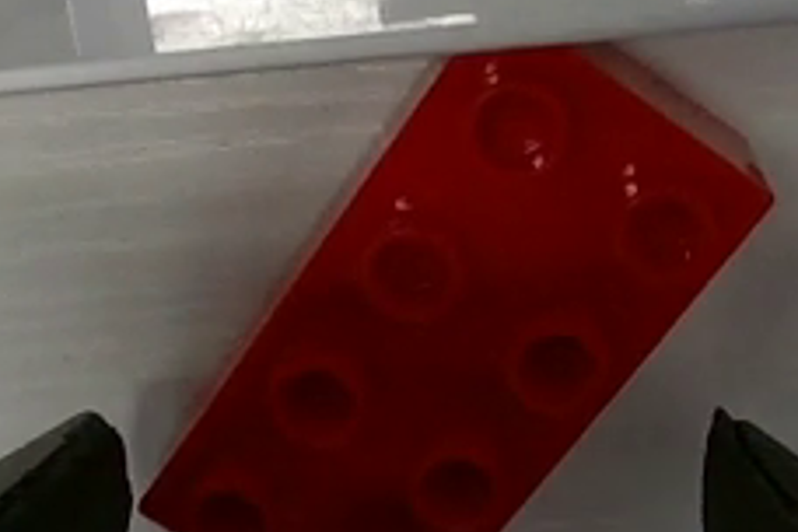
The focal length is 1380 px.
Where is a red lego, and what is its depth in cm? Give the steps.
Pixel: (551, 208)
Edge pixels: (321, 238), (582, 427)
Apparent size = sqrt((582 - 321)^2 + (427 - 238)^2) = 322 px
True size: about 3.1 cm
Depth = focal length * true size / apparent size = 1380 * 3.1 / 322 = 13.3 cm
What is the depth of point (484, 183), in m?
0.124
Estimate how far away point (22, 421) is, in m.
0.156
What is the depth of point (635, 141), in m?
0.123
